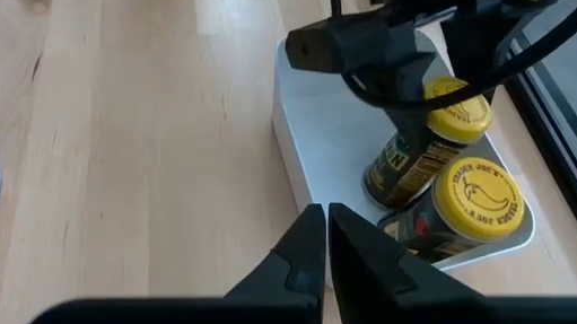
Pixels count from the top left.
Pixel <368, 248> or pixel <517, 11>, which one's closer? pixel <368, 248>
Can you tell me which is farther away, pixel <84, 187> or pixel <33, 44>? pixel <33, 44>
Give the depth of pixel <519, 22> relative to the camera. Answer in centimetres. 21.2 centimeters
